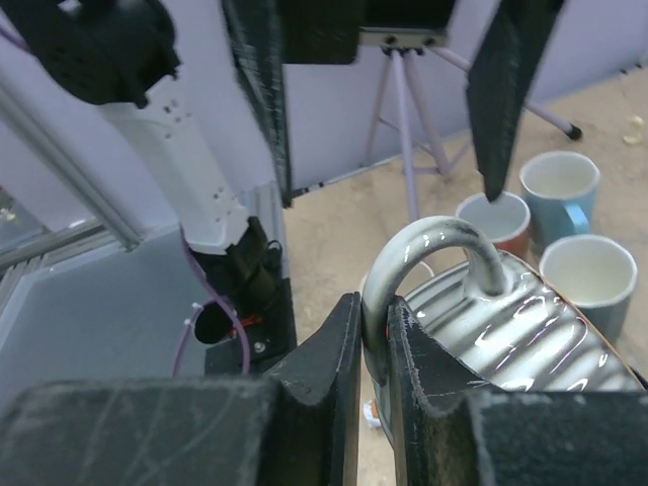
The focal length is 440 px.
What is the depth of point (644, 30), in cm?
79.8
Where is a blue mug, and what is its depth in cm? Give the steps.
Position in the image: (560, 176)
Edges: (528, 204), (596, 191)
Apparent size = √((596 − 528)² + (204 − 191)²) = 69 px
Actual size ≈ 7.1 cm
Depth = focal length × actual size / apparent size = 440 × 7.1 / 69 = 45.3 cm
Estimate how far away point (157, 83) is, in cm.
38.3
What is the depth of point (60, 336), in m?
0.703
